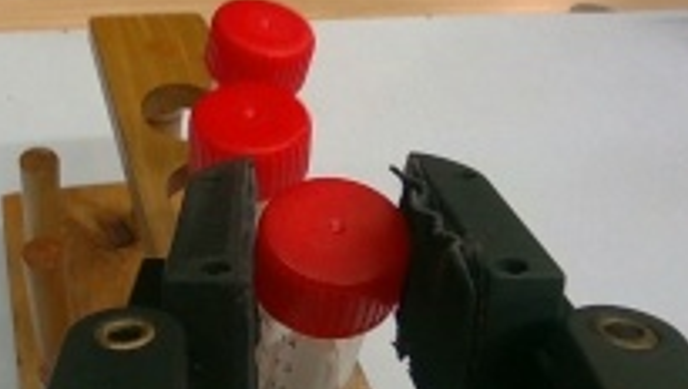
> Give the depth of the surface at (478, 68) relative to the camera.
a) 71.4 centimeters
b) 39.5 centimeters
b
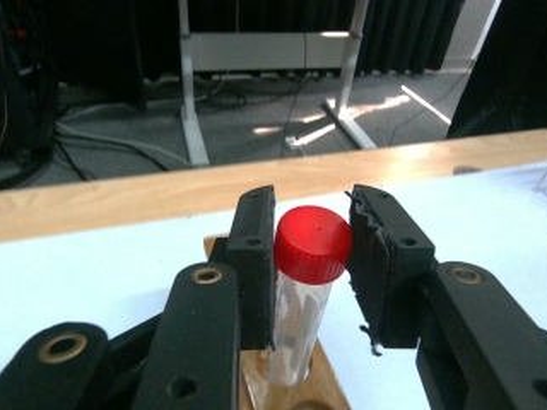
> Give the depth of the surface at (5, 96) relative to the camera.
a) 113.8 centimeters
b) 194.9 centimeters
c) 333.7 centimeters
a
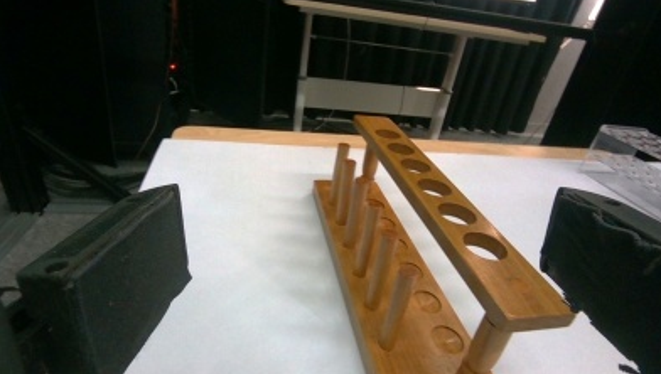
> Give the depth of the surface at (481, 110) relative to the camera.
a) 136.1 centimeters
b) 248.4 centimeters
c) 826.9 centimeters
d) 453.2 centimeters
b
